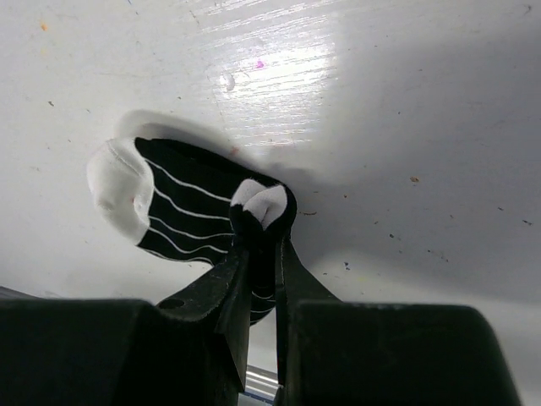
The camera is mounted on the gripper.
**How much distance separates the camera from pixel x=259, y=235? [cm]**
Its depth is about 13 centimetres.

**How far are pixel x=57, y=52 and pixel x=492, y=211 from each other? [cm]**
19 centimetres

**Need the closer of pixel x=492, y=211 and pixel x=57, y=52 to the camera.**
Pixel x=492, y=211 is nearer the lens.

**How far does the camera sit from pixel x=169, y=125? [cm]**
About 15 centimetres from the camera.

